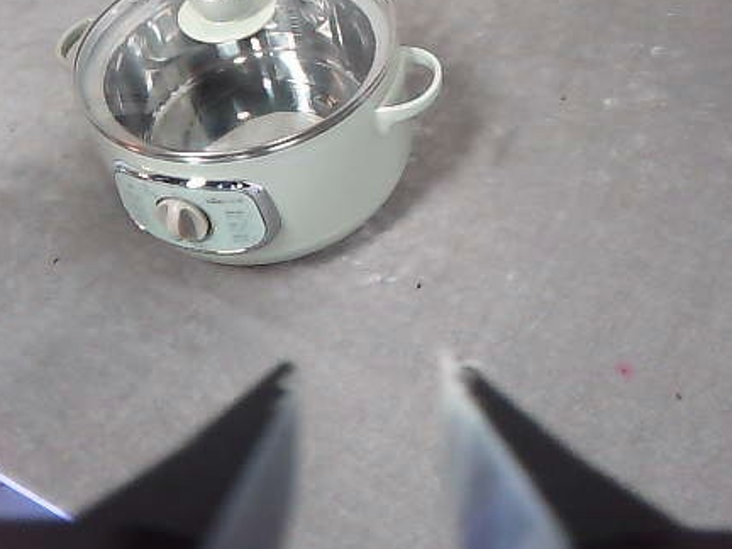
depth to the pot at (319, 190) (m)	0.525
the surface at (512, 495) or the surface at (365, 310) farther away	surface at (365, 310)
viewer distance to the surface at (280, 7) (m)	0.591
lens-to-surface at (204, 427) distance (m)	0.528
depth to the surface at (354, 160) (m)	0.527
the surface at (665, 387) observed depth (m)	0.508
